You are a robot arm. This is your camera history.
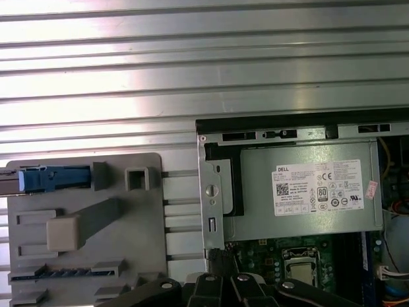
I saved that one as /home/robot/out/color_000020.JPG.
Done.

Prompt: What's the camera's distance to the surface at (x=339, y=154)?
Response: roughly 21.9 cm

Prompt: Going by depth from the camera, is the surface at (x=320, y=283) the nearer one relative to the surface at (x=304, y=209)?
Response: no

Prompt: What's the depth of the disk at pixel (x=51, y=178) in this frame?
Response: roughly 24.6 cm

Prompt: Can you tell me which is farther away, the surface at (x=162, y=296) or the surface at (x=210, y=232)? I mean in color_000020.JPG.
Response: the surface at (x=210, y=232)

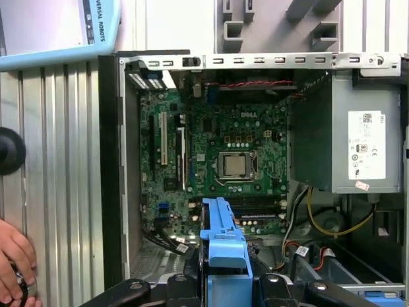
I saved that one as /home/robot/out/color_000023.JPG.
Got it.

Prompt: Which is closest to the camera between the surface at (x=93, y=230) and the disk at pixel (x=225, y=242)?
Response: the disk at pixel (x=225, y=242)

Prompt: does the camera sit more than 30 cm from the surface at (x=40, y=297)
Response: yes

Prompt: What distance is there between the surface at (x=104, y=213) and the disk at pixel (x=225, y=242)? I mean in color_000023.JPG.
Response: roughly 18.9 cm

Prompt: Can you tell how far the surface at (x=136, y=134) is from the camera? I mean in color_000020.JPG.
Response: roughly 37.7 cm

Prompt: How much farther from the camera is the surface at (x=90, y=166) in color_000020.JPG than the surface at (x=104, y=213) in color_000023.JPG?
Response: 5.1 cm

